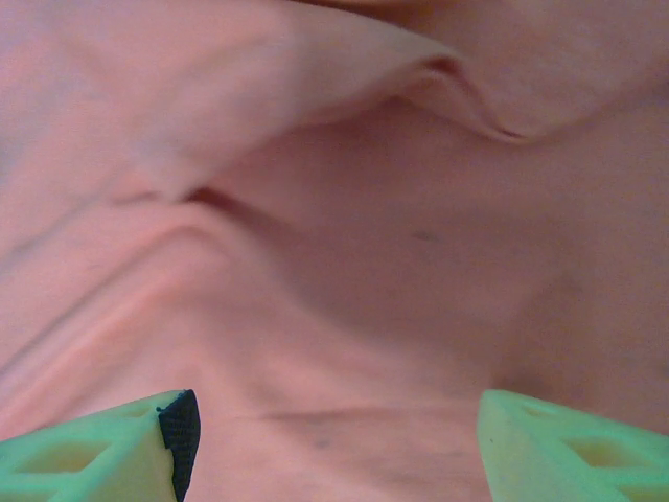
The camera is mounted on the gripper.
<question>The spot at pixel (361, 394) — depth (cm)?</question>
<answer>The depth is 12.2cm.</answer>
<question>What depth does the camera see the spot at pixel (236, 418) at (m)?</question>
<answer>0.139m.</answer>
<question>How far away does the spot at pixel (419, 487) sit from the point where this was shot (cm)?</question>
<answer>11.6cm from the camera.</answer>
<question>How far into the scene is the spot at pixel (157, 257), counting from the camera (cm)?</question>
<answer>15.1cm from the camera.</answer>
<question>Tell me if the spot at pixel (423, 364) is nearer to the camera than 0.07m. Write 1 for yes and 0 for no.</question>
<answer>0</answer>
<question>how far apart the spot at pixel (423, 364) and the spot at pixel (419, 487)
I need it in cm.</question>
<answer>Somewhere around 3.5cm.</answer>
